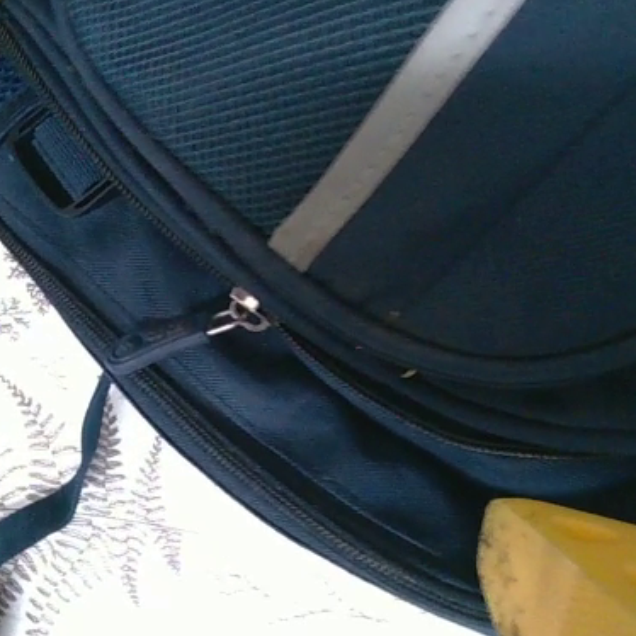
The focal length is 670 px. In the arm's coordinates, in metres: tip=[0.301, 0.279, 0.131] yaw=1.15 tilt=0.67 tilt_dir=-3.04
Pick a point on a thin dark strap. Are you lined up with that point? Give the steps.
Thin dark strap: at (41, 521)
Going straight down, the gripper lands at: (368, 445)
Offset right in the picture ≈ -0.113 m
Offset up in the picture ≈ -0.029 m
Picture right, in the arm's axes = (cos(yaw), sin(yaw)) = (cos(1.15), sin(1.15)) = (0.408, 0.913)
Picture up, in the arm's axes = (-sin(yaw), cos(yaw)) = (-0.913, 0.408)
Move = offset right * picture right + offset up * picture up = -0.113 * (0.408, 0.913) + (-0.029) * (-0.913, 0.408) = (-0.020, -0.115) m
New position = tip + move = (0.301, 0.279) + (-0.020, -0.115) = (0.281, 0.164) m
Length of the move = sqrt((-0.020)^2 + (-0.115)^2) = 0.117 m
Lined up (within 0.02 m)? 0.117 >= 0.02, so no
